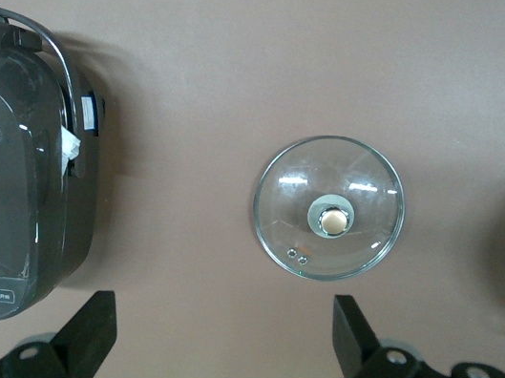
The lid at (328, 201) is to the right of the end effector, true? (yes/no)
yes
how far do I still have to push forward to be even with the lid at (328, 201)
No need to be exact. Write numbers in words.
thirty-nine centimetres
